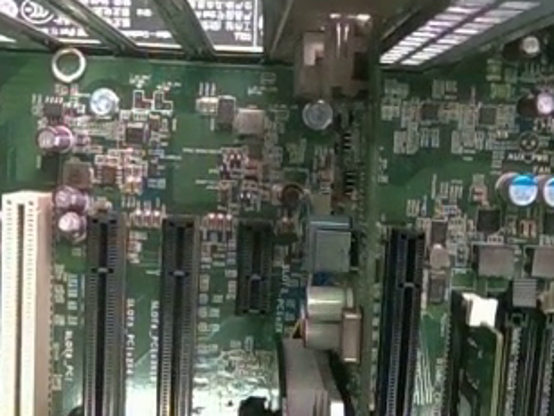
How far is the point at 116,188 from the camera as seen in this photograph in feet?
0.64

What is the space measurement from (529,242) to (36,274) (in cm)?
13.5

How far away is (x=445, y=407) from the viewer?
0.20 m

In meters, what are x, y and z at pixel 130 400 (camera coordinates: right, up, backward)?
(-0.041, -0.054, -0.200)

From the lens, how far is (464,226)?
0.650ft

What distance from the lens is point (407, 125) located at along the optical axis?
19.6 cm

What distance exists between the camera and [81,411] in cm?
19.9

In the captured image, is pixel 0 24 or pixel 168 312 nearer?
pixel 0 24

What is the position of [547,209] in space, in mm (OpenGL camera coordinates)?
(76, -1, -198)

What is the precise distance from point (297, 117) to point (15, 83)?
0.255 feet

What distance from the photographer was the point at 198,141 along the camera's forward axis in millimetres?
195

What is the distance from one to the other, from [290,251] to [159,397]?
0.06 meters

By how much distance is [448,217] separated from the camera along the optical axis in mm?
198

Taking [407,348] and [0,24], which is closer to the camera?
[0,24]

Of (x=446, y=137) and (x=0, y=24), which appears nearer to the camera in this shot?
(x=0, y=24)

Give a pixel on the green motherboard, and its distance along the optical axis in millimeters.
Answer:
(191, 132), 195 millimeters

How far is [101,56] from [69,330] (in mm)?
76

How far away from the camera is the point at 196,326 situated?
199 mm
